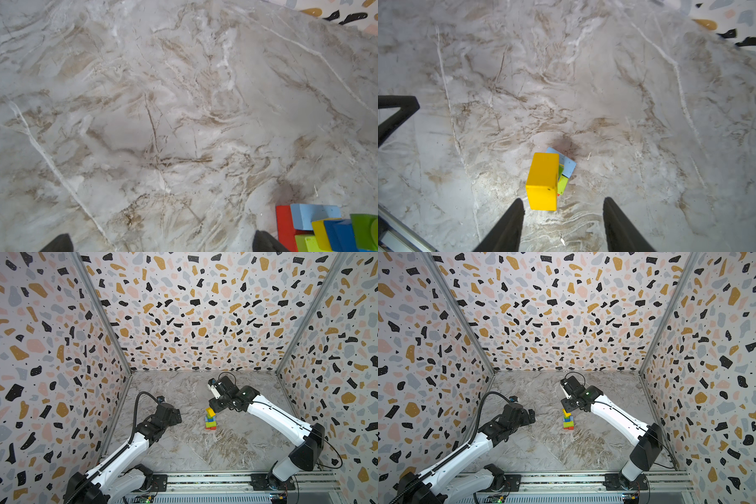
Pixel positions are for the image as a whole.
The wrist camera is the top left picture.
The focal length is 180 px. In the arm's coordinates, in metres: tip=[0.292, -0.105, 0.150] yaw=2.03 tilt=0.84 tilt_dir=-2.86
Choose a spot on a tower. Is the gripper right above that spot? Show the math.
Tower: at (330, 237)
Where the gripper would land: (139, 227)
Error right in the picture ≈ 0.207 m
Error up in the picture ≈ -0.008 m
Picture right, in the arm's axes = (cos(yaw), sin(yaw)) = (cos(2.03), sin(2.03)) = (-0.443, 0.896)
Picture up, in the arm's axes = (-sin(yaw), cos(yaw)) = (-0.896, -0.443)
Move = error right × picture right + error up × picture up = 0.207 × (-0.443, 0.896) + (-0.008) × (-0.896, -0.443) = (-0.085, 0.189) m
Goal = tip + move = (0.292, -0.105) + (-0.085, 0.189) = (0.207, 0.084) m
Distance to move = √((-0.085)² + 0.189²) = 0.207 m
Lined up (within 0.02 m)? 0.207 ≥ 0.02, so no
